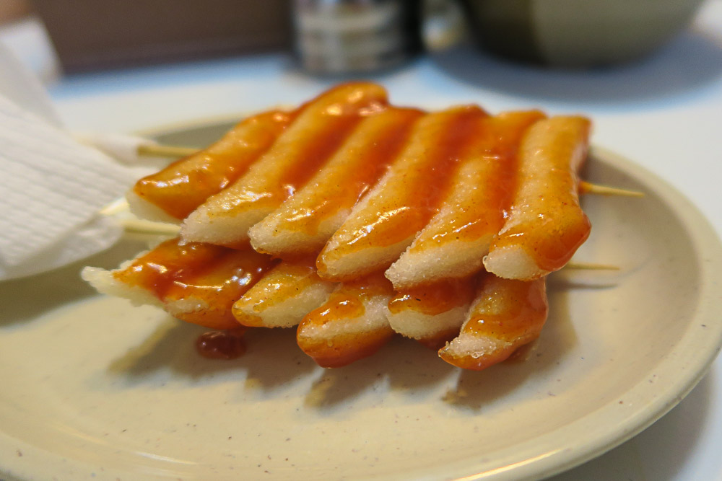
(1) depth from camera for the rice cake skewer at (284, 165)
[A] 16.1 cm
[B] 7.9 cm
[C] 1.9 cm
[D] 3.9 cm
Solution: A
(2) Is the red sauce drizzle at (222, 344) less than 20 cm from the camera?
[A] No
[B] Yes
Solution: B
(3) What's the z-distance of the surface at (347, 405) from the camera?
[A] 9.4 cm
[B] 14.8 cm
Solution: B
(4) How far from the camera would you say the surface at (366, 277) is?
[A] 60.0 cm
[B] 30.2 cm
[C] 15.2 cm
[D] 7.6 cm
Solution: C
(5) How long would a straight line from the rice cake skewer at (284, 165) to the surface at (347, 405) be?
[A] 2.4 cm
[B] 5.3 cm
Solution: B
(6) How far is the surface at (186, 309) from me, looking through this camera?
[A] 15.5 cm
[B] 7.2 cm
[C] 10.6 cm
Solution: A
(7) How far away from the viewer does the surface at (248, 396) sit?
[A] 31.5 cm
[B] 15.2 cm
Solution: B
